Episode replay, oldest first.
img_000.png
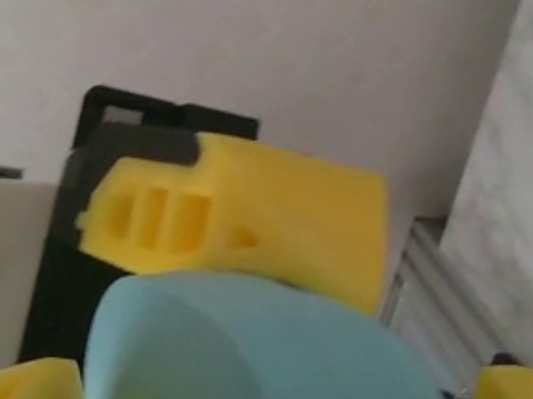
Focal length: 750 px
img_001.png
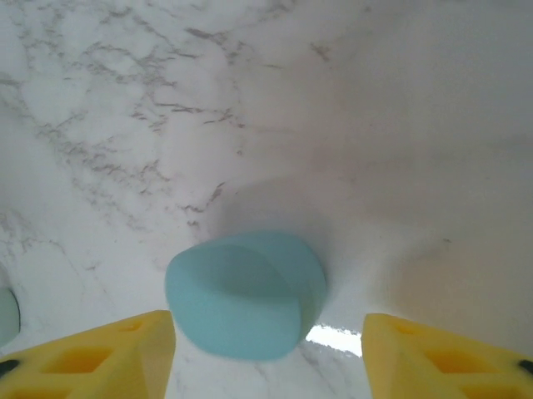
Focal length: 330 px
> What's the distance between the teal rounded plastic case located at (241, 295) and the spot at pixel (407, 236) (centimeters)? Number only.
5.1
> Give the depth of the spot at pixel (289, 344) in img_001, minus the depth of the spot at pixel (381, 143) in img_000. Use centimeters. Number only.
-68.6
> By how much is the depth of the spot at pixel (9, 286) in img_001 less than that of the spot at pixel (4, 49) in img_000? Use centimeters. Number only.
34.5
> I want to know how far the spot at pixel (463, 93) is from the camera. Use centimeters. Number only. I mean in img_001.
8.0
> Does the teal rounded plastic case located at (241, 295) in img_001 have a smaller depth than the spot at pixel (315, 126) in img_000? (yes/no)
Yes.
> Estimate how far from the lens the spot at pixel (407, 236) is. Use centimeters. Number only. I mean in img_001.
9.4
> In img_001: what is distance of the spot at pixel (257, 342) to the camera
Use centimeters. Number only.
10.1
